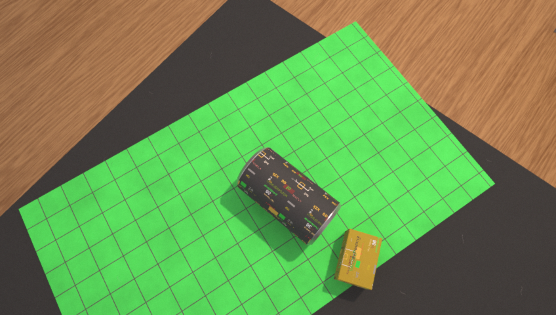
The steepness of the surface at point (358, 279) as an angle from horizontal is 0°.
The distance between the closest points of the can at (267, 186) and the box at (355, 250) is 1 inch.
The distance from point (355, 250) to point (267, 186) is 5 inches.
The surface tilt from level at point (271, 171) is 6°.
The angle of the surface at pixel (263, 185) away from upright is 63°.
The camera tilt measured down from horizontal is 72°.
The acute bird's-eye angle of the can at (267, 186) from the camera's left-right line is 40°.
